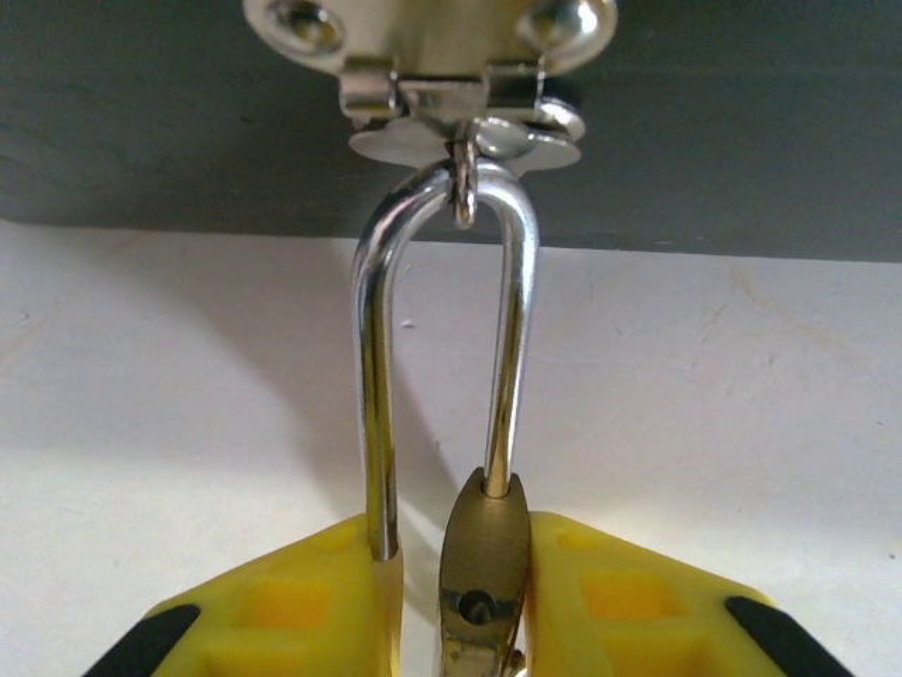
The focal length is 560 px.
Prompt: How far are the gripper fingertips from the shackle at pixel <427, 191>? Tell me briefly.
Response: The distance separating the shackle at pixel <427, 191> from the fingertips is 6.1 cm.

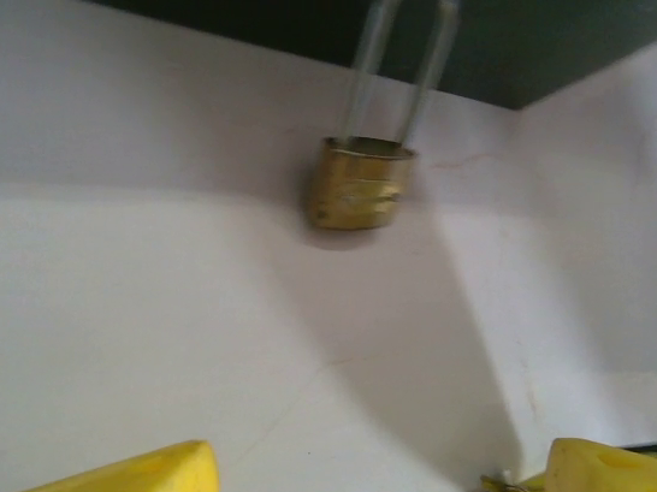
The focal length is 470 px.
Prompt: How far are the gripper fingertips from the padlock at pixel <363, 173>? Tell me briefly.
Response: The distance separating the padlock at pixel <363, 173> from the fingertips is 8.1 cm.

